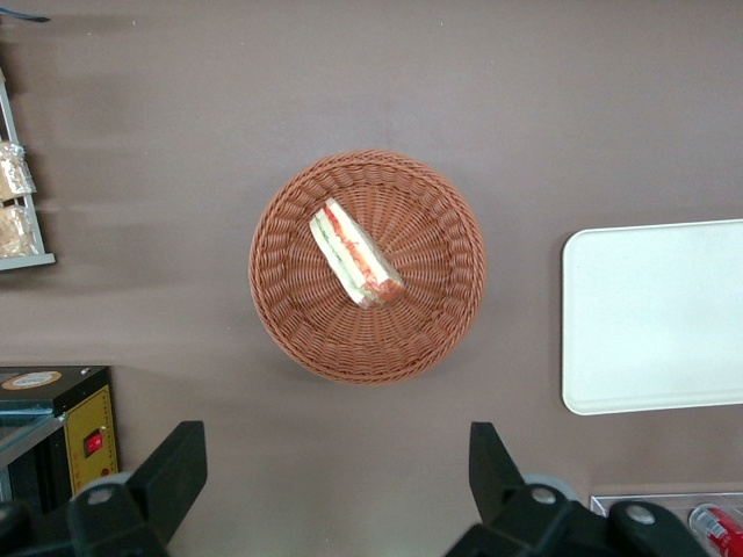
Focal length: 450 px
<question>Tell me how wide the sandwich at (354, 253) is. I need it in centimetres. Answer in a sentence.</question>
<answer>From the image, the width of the sandwich at (354, 253) is estimated at 5.6 centimetres.</answer>
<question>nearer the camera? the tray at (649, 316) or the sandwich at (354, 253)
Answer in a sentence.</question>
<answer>In the comparison between the tray at (649, 316) and the sandwich at (354, 253), the closer to the camera is the sandwich.</answer>
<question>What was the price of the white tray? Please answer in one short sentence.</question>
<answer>The price of the tray cannot be determined from the photo.</answer>
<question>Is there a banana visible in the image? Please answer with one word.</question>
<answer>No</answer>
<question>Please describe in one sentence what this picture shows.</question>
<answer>A wrapped sandwich lies in a round, brown woven basket on a grey surface, with a white tray to the right, a black and yellow device at the lower left, part of a red can at the lower right, and dark gripper parts along the bottom edge.</answer>
